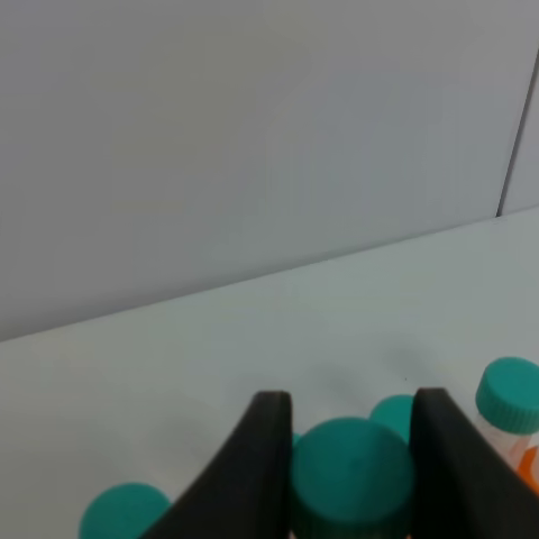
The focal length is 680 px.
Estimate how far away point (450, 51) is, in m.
0.394
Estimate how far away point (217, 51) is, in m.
0.329
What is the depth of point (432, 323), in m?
0.405
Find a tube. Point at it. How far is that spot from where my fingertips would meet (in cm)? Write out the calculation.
Where the fingertips would meet: pixel (353, 439), depth ~ 12.4 cm
Tube: pixel (350, 477), depth ~ 10.4 cm
Forward = object depth - fingertip depth = 10.4 - 12.4 = -2.0 cm
Right of the fingertips ~ -0.1 cm
Down from the fingertips ~ 0.1 cm
Straight-line distance = sqrt(forward**2 + right**2 + down**2) = sqrt((-2.0)**2 + (-0.1)**2 + 0.1**2) = 2.0 cm
